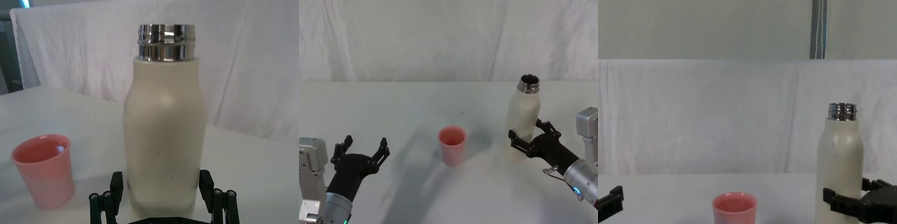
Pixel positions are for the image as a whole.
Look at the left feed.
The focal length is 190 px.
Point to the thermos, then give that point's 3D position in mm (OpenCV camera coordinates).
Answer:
(164, 126), at (10, 10, 125)

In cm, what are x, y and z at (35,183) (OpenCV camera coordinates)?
(-13.8, 8.6, 23.2)

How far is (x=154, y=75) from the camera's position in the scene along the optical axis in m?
0.126

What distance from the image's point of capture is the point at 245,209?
0.254 meters

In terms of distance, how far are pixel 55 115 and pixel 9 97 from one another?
0.295 m

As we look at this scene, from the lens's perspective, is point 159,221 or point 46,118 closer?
point 159,221

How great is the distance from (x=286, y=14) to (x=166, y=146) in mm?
427

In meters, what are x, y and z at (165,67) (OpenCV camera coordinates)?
(0.010, -0.029, 0.123)

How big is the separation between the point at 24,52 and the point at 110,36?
54.0 centimetres

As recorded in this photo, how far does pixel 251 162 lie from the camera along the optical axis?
0.345m

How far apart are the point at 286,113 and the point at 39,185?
0.503 metres

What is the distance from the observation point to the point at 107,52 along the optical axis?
664mm

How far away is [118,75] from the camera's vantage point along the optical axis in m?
0.668

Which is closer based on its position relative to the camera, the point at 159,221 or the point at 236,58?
the point at 159,221

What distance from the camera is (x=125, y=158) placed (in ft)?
1.189

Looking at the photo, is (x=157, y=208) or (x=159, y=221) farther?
(x=157, y=208)

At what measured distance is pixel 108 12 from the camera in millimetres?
610

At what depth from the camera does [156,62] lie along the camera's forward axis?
0.124m
